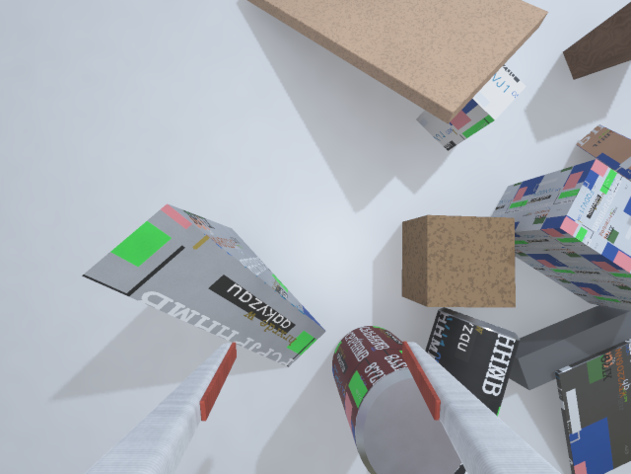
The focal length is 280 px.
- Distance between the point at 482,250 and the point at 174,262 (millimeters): 232
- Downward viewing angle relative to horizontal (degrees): 85
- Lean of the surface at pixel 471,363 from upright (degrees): 63
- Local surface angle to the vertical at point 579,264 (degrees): 0
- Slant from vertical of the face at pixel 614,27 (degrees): 0
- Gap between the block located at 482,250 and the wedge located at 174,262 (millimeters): 83
